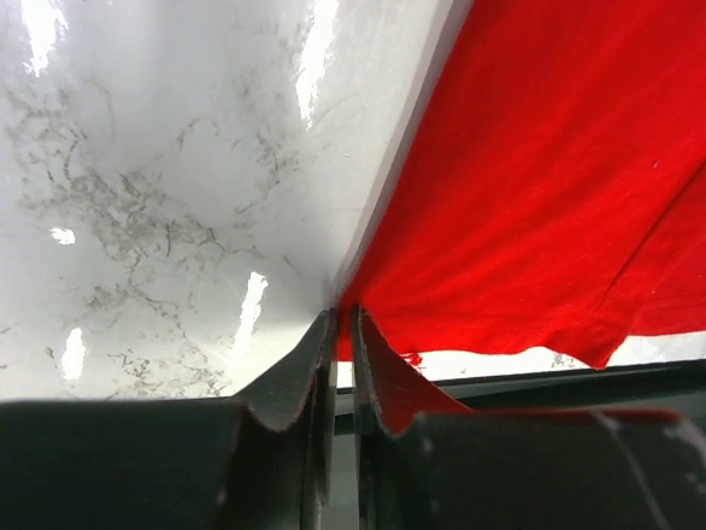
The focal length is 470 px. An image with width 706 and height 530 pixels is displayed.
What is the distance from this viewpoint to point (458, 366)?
20.2cm

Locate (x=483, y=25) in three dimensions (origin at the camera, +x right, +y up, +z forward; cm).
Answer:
(2.9, 5.2, 10.3)

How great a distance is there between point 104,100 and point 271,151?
36 millimetres

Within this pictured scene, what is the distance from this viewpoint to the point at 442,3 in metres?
0.10

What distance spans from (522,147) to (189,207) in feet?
0.29

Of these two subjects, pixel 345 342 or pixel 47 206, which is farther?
pixel 345 342

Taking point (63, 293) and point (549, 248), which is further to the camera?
point (549, 248)

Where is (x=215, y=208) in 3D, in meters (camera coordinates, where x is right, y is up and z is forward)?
(-0.034, 0.014, 0.115)

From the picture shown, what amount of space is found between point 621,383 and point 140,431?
0.31 meters

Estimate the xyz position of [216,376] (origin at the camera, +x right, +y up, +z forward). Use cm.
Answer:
(-4.6, -3.7, 15.8)

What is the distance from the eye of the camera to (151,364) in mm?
145

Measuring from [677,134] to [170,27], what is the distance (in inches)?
5.70

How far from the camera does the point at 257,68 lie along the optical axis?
0.10 m

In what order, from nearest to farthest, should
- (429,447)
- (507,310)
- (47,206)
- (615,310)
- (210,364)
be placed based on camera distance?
(429,447), (47,206), (210,364), (507,310), (615,310)

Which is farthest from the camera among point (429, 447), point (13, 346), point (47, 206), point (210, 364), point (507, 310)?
point (507, 310)

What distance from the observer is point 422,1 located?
0.318 ft

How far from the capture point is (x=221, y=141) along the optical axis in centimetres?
10.4

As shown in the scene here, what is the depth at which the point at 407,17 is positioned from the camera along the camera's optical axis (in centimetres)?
9.8

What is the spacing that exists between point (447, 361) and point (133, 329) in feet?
0.40

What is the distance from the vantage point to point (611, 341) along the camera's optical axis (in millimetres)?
215

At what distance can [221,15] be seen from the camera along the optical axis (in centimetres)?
8.7

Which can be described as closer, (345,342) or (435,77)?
(435,77)
